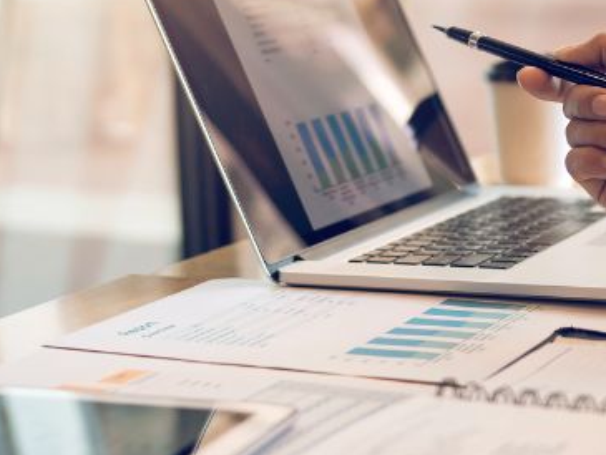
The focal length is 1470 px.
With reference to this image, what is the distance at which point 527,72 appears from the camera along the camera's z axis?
1087 millimetres

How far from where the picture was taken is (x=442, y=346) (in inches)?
36.7

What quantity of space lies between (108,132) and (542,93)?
2.01 m

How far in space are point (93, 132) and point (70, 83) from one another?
12cm

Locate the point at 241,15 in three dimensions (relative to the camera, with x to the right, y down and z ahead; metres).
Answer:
(-0.05, -0.18, 1.27)

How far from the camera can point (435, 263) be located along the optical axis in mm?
1132

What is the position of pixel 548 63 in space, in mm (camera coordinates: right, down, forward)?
(182, -122, 1081)

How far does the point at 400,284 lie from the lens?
1.10m

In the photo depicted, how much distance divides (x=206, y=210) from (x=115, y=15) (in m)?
0.57

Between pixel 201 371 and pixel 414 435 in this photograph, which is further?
pixel 201 371

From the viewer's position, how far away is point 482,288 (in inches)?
42.0

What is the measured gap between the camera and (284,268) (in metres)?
1.15

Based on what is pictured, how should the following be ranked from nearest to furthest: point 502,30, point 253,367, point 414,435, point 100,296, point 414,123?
point 414,435 → point 253,367 → point 100,296 → point 414,123 → point 502,30

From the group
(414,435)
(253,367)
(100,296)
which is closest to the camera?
(414,435)

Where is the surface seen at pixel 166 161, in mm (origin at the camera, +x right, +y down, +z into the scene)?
(-271, -132, 3003)

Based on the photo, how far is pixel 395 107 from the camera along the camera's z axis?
142 centimetres

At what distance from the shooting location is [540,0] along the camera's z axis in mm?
4148

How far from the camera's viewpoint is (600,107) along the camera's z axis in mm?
1018

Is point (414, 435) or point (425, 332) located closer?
point (414, 435)

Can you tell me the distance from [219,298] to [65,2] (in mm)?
1883

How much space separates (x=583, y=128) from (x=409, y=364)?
0.82 ft

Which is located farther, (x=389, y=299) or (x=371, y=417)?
(x=389, y=299)

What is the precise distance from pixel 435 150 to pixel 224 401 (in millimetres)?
691
